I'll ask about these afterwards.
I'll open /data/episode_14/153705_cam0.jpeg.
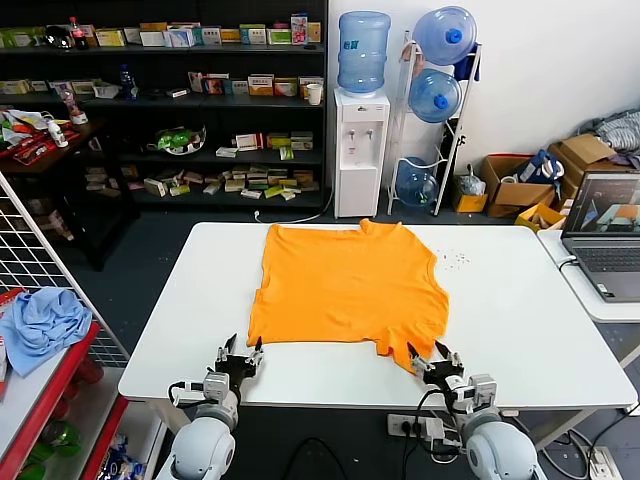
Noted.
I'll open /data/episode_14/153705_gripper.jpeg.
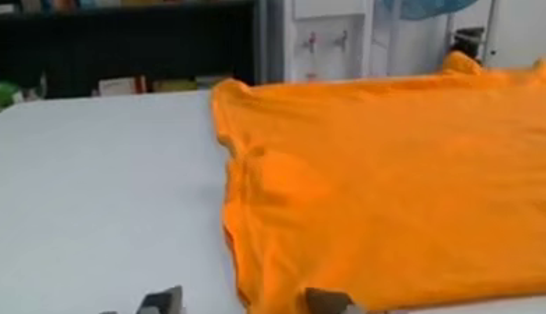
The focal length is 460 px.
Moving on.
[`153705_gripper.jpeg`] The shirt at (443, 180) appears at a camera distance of 36.4 centimetres.
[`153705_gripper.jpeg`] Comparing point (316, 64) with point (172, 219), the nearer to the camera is point (172, 219).
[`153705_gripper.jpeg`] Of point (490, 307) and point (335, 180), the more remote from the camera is point (335, 180).
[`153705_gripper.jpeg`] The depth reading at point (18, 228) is 30.1 centimetres.
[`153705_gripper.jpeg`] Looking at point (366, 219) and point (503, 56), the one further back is point (503, 56).
